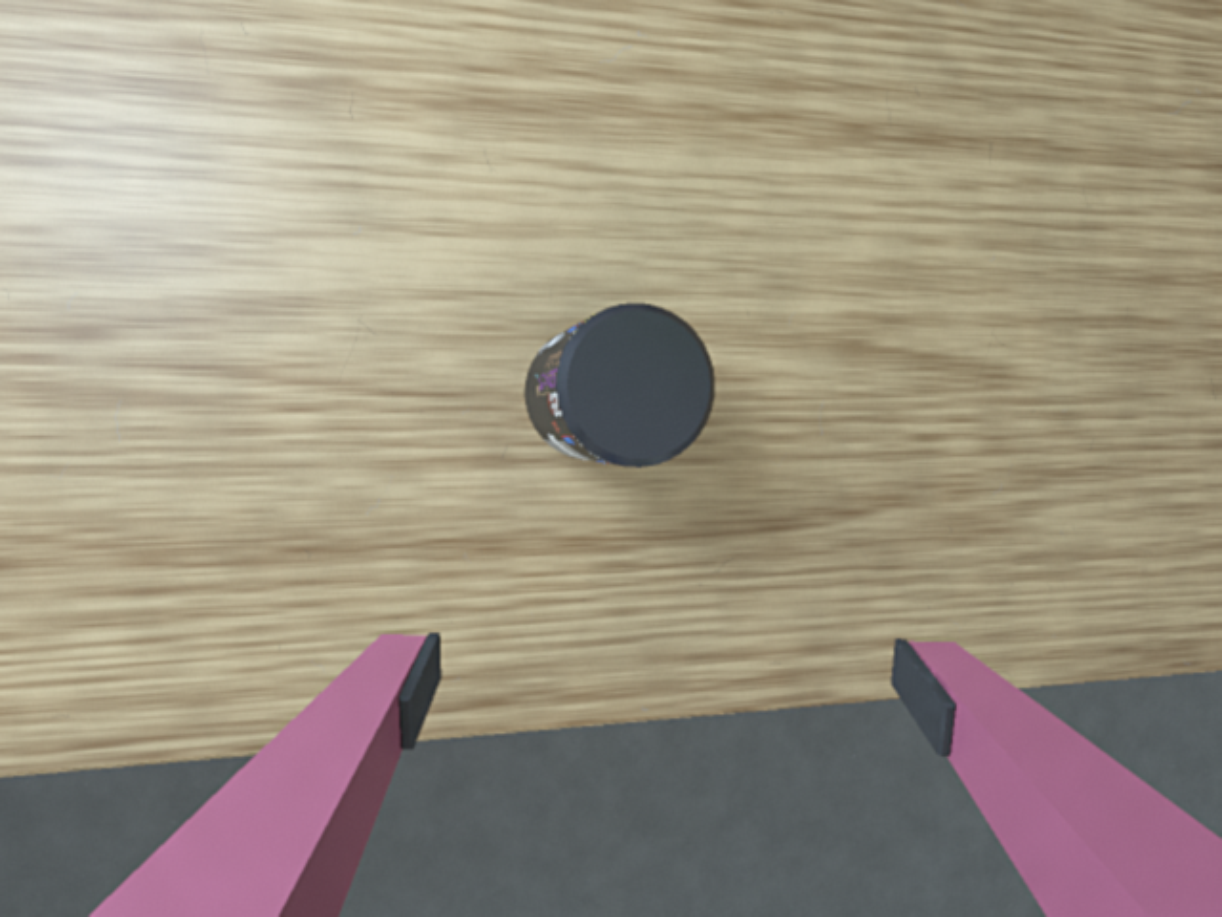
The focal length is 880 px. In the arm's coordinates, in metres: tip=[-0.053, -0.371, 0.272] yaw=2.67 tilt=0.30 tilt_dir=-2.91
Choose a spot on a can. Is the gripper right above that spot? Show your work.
Can: at (623, 386)
Going straight down, the gripper lands at: (472, 490)
Error right in the picture ≈ 0.057 m
Error up in the picture ≈ 0.054 m
Picture right, in the arm's axes = (cos(yaw), sin(yaw)) = (cos(2.67), sin(2.67)) = (-0.891, 0.454)
Picture up, in the arm's axes = (-sin(yaw), cos(yaw)) = (-0.454, -0.891)
Move = error right × picture right + error up × picture up = 0.057 × (-0.891, 0.454) + 0.054 × (-0.454, -0.891) = (-0.075, -0.022) m
New position = tip + move = (-0.053, -0.371) + (-0.075, -0.022) = (-0.128, -0.393) m
Distance to move = √((-0.075)² + (-0.022)²) = 0.078 m
Lined up (within 0.02 m)? 0.078 ≥ 0.02, so no
